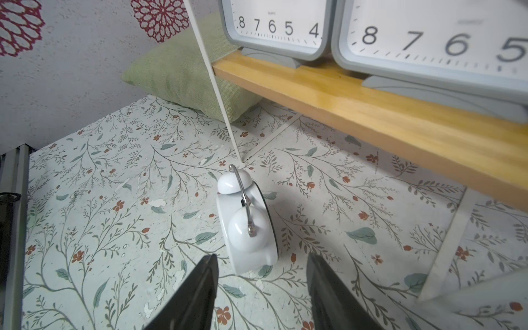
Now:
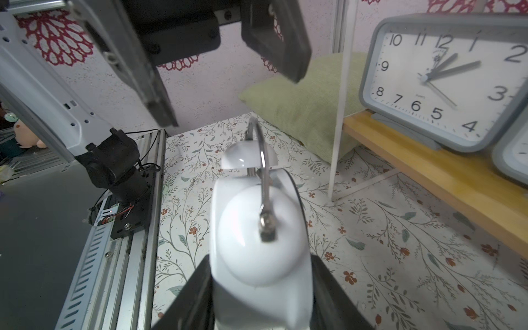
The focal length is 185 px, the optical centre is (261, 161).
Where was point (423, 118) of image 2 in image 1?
[281, 39]
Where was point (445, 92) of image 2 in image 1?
[288, 1]
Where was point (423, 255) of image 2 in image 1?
[325, 182]
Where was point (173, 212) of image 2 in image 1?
[46, 244]
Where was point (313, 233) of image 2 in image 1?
hidden
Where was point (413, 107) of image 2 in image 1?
[271, 29]
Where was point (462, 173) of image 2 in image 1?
[316, 82]
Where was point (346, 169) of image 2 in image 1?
[255, 127]
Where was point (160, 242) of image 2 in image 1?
[26, 291]
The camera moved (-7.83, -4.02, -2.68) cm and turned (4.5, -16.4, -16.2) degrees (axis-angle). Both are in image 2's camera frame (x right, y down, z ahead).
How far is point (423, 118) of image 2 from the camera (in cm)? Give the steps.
Same point in image 1: (281, 39)
Lens distortion: small, but non-square pixels can throw off triangulation
Depth by eye ≈ 20.5 cm
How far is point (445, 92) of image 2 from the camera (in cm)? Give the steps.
Same point in image 1: (288, 1)
Lens distortion: small, but non-square pixels can throw off triangulation
Depth by eye ≈ 18.2 cm
